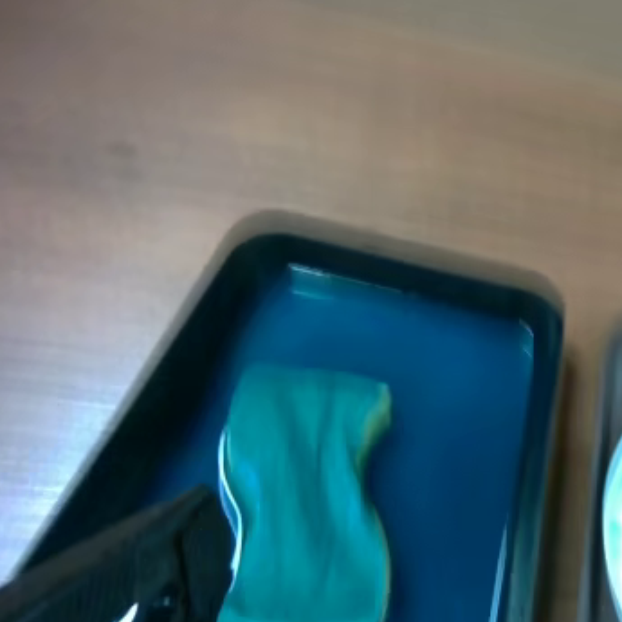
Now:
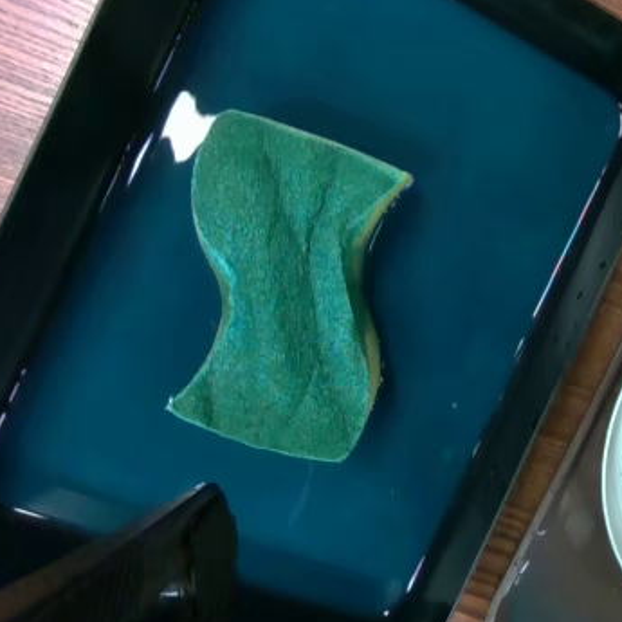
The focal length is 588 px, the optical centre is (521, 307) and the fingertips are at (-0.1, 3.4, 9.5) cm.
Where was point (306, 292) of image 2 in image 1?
[320, 482]
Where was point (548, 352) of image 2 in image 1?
[529, 512]
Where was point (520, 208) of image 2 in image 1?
[476, 412]
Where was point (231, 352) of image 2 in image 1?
[260, 548]
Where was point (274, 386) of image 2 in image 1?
[301, 564]
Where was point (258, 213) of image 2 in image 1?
[280, 428]
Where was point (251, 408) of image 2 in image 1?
[281, 588]
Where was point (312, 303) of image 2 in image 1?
[326, 490]
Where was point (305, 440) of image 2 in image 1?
[336, 608]
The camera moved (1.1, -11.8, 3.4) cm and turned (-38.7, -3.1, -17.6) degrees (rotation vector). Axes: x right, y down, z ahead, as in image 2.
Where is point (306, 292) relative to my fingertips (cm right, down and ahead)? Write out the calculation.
In image 1: (320, 482)
Lens distortion: small
With the camera's turn undone = (320, 482) rotated by (38.7, 3.1, 17.6) degrees = (363, 4)
Parallax in y = 4 - 292 = -288 px
Pixels from centre = 4 - 307 = -303 px
Depth = (focal length * move down - pixels from centre * move ahead) / parallax = (588 * (-11.8) - (-303) * 3.4) / (-288) = (-6938.4 - (-1030.2)) / (-288) = -5908.2 / (-288) = 20.5 cm
Right of the camera = (x - centre x) * depth / focal length = (306 - 521) * 20.5 / 588 = -7.5 cm
Down from the camera = (y - centre y) * depth / focal length = (292 - 307) * 20.5 / 588 = -0.5 cm
Offset = (right, down, depth) - fingertips = (-7.5, -0.5, 20.5) - (-0.1, 3.4, 9.5) = (-7.4, -3.9, 11.0) cm
Would the fingertips close on that exact spot? no
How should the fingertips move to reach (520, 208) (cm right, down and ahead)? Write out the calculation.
In image 1: (476, 412)
Lens distortion: small
With the camera's turn undone = (476, 412) rotated by (38.7, 3.1, 17.6) degrees = (540, -23)
Parallax in y = -23 - 208 = -231 px
Pixels from centre = -23 - 307 = -330 px
Depth = (focal length * move down - pixels from centre * move ahead) / parallax = (588 * (-11.8) - (-330) * 3.4) / (-231) = (-6938.4 - (-1122)) / (-231) = -5816.4 / (-231) = 25.2 cm
Right of the camera = (x - centre x) * depth / focal length = (520 - 521) * 25.2 / 588 = 0.0 cm
Down from the camera = (y - centre y) * depth / focal length = (208 - 307) * 25.2 / 588 = -4.2 cm
Offset = (right, down, depth) - fingertips = (0.0, -4.2, 25.2) - (-0.1, 3.4, 9.5) = (0.1, -7.6, 15.7) cm
Would the fingertips close on that exact spot? no
